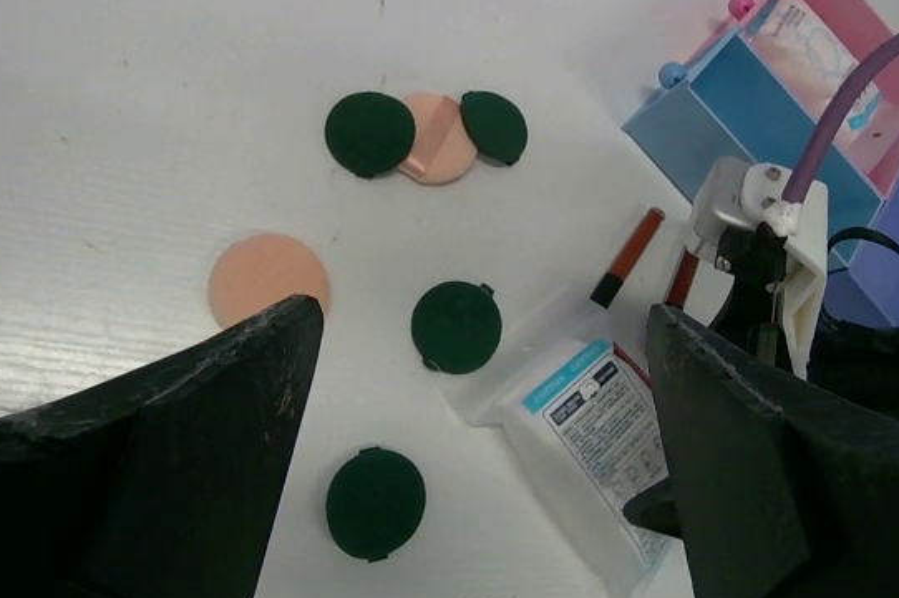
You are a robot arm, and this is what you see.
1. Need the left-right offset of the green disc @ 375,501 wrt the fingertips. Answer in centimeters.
Roughly 6 centimeters left.
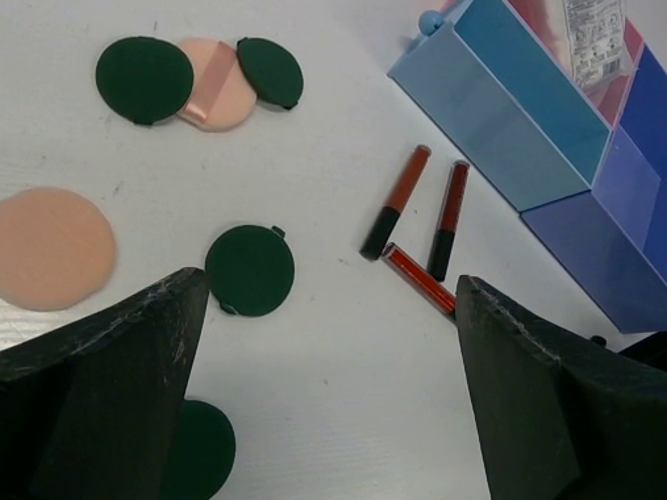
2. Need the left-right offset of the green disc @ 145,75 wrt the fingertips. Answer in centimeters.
Roughly 11 centimeters left.
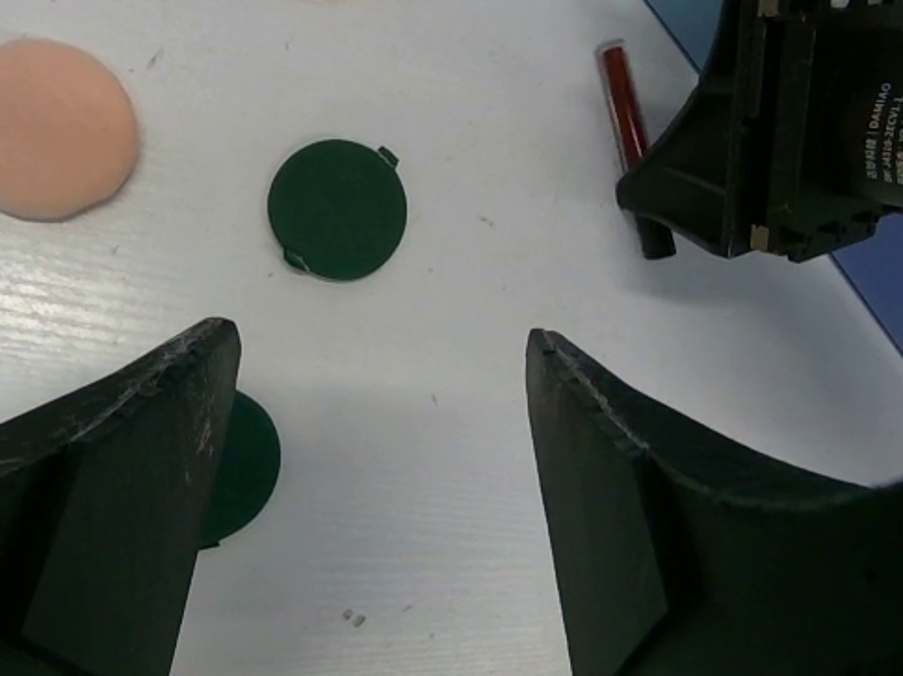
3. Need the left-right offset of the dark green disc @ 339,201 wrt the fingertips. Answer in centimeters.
Roughly 2 centimeters left.
